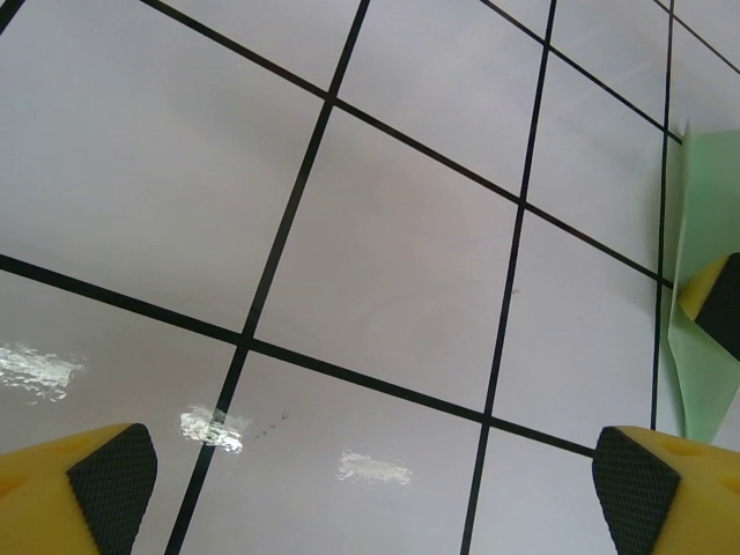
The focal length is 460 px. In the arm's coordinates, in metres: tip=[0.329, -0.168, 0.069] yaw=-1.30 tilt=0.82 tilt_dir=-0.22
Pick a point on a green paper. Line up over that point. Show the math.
Green paper: at (708, 369)
Going straight down, the gripper lands at: (286, 427)
Gap right in the image ≈ 0.227 m
Gap up in the image ≈ 0.022 m
Image right, in the arm's axes = (cos(yaw), sin(yaw)) = (cos(-1.30), sin(-1.30)) = (0.267, -0.964)
Image up, in the arm's axes = (-sin(yaw), cos(yaw)) = (0.964, 0.267)
Move = gap right · image right + gap up · image up = 0.227 · (0.267, -0.964) + 0.022 · (0.964, 0.267) = (0.082, -0.213) m
New position = tip + move = (0.329, -0.168) + (0.082, -0.213) = (0.411, -0.381) m
Distance to move = √(0.082² + (-0.213)²) = 0.228 m
Already lined up (within 0.02 m)? 0.228 ≥ 0.02, so no
